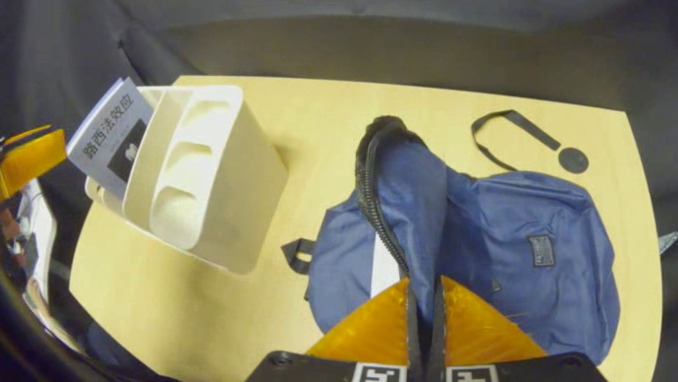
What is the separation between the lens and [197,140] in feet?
1.329

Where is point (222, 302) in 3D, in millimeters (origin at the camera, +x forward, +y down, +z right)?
(480, 205, -202)

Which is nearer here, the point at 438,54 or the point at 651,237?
the point at 651,237

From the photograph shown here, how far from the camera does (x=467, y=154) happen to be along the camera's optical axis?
49.7 cm

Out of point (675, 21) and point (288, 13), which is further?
point (288, 13)

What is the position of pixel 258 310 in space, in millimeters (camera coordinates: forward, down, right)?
(457, 205, -133)

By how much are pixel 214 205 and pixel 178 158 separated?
0.346 ft

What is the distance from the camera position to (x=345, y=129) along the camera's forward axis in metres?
0.599

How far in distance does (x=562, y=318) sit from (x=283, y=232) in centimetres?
42.4

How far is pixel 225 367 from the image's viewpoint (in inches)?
16.61

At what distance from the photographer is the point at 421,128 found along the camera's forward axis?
21.72 inches

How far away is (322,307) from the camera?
41.3 cm

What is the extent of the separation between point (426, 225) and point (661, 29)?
52.9 centimetres

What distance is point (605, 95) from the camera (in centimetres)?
42.6

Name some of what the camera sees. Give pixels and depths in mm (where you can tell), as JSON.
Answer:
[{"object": "wooden table", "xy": [213, 305], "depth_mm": 482}, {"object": "bookshelf", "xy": [208, 177], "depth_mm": 381}, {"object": "book", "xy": [110, 138]}, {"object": "schoolbag", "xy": [528, 246], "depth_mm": 348}]

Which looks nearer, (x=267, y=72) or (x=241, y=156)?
(x=241, y=156)

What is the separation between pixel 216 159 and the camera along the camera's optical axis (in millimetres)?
380

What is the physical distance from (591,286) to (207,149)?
528 mm
